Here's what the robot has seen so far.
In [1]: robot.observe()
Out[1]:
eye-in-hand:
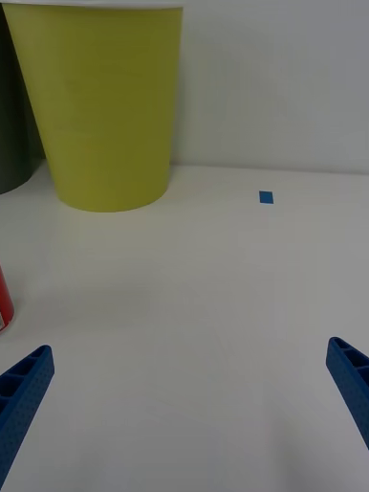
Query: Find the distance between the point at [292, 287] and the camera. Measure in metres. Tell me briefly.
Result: I'd estimate 0.364 metres.
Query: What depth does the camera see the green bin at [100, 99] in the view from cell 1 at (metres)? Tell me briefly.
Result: Roughly 0.395 metres.
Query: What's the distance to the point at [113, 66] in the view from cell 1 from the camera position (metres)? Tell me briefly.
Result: Its depth is about 0.377 metres.
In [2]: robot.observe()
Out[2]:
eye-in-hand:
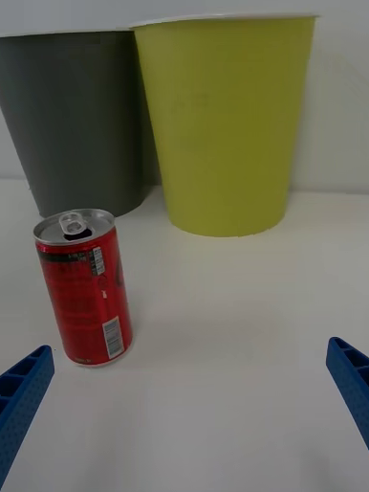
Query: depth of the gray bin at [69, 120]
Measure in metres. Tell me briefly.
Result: 0.437 metres.
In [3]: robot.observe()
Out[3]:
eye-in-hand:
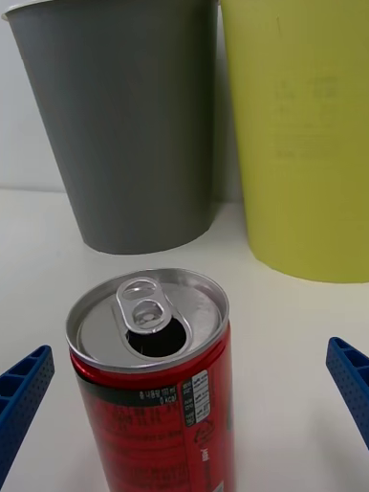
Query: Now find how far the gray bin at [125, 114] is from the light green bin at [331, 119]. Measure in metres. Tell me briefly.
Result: My estimate is 0.167 metres.
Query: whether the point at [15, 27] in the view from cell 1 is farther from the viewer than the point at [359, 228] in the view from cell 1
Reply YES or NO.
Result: NO
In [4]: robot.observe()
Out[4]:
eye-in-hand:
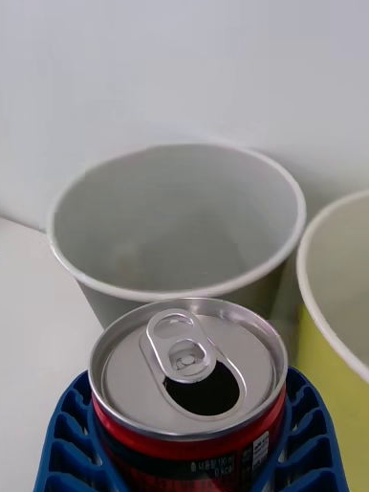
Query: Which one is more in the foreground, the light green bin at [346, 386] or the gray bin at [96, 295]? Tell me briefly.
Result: The nearer one is the light green bin.
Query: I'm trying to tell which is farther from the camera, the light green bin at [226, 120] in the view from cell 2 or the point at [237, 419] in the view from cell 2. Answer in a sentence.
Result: The light green bin at [226, 120] in the view from cell 2 is deeper.
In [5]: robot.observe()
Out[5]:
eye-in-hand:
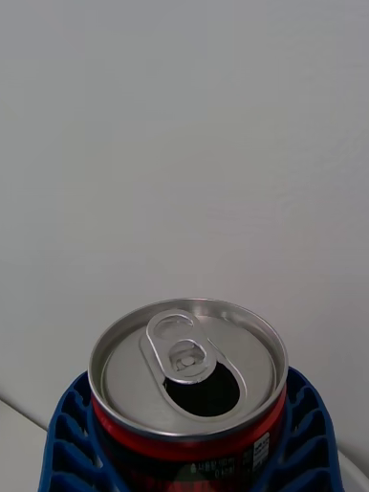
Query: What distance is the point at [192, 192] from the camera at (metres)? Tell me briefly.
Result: The camera is 0.200 metres from the point at [192, 192].
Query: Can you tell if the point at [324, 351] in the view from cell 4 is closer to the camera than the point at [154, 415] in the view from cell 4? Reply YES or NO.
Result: NO
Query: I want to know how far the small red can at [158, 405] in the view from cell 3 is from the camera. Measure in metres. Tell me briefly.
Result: It's about 0.104 metres away.
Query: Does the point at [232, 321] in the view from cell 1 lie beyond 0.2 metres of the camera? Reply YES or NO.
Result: YES
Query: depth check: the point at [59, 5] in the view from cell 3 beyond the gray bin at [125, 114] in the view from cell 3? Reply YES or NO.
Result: NO
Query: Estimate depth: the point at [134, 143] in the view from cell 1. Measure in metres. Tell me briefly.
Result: It's 0.438 metres away.
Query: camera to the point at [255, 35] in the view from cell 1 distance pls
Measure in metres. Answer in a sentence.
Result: The camera is 0.503 metres from the point at [255, 35] in the view from cell 1.
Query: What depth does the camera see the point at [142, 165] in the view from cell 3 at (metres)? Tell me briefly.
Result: About 0.344 metres from the camera.
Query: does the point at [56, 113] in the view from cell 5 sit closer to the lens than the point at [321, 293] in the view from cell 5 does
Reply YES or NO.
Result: NO
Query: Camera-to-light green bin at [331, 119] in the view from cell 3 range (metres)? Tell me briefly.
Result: I'd say 0.247 metres.
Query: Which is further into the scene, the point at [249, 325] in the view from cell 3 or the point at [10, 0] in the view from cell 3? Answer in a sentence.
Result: The more distant is the point at [10, 0] in the view from cell 3.
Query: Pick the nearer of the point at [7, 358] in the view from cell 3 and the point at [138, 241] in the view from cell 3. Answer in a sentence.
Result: The point at [7, 358] in the view from cell 3 is nearer the lens.
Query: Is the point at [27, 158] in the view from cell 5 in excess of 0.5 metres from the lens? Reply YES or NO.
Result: NO
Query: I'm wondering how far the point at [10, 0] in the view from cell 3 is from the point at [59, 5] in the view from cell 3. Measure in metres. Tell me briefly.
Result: Looks like 0.319 metres.
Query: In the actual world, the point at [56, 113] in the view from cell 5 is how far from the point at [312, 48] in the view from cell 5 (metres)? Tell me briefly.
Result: My estimate is 0.154 metres.
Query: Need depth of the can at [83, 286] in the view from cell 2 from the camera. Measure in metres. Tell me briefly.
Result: 0.237 metres, roughly.
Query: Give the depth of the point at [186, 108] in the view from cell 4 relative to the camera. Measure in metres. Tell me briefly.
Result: About 0.368 metres.
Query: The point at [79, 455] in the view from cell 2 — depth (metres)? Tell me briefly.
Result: It's about 0.212 metres away.
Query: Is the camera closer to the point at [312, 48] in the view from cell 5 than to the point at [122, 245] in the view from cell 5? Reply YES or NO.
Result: YES
